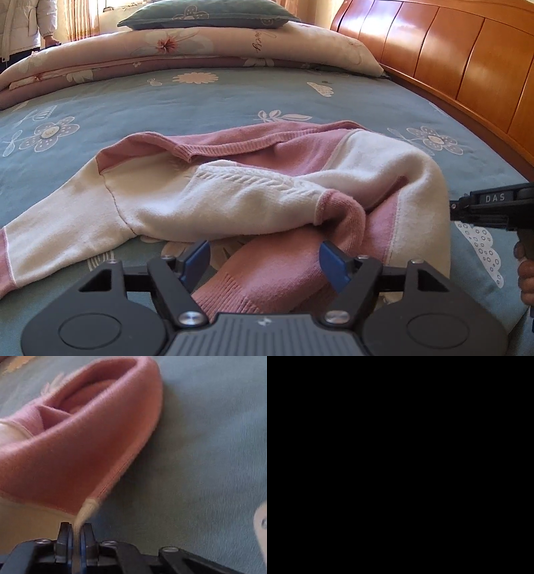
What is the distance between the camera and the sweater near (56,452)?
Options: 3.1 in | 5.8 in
5.8 in

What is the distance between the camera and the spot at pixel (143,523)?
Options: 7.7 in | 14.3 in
7.7 in

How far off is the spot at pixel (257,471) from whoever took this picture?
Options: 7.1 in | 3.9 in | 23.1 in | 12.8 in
7.1 in

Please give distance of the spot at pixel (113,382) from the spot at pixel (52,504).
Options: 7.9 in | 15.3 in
7.9 in

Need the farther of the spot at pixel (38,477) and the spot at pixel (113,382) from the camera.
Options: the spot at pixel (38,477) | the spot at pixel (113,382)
the spot at pixel (113,382)

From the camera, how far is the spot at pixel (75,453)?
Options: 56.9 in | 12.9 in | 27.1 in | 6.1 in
6.1 in

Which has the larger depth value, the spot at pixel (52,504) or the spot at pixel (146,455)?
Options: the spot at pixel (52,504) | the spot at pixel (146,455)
the spot at pixel (146,455)

